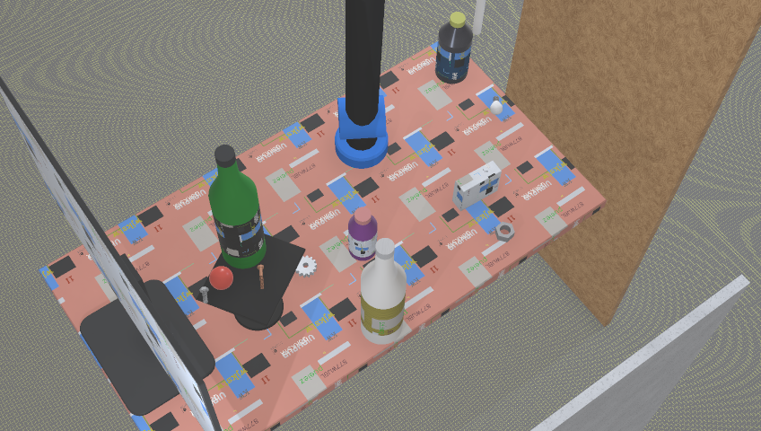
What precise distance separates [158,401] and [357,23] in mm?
729

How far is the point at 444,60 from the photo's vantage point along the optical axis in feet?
6.919

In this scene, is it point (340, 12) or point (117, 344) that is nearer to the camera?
point (117, 344)

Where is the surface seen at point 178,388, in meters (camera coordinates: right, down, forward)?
(-0.324, 0.277, 1.683)

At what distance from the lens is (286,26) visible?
11.071 feet

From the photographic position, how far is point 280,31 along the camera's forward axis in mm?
3363

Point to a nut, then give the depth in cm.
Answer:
(504,227), 199.1 cm

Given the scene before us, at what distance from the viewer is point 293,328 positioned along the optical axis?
188.9 cm

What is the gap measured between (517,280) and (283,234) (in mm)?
1118

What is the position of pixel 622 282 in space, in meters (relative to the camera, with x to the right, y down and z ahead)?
(0.610, 0.169, 2.650)

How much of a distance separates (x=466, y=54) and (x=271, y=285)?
0.649m

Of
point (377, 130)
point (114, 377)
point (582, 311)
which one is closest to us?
point (114, 377)

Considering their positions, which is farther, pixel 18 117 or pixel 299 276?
pixel 299 276

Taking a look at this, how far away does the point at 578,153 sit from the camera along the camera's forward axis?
249.7cm

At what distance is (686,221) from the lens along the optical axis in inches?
119.71

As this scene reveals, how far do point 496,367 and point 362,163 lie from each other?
981 millimetres

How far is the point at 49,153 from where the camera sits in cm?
149.4

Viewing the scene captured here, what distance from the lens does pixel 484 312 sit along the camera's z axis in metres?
2.885
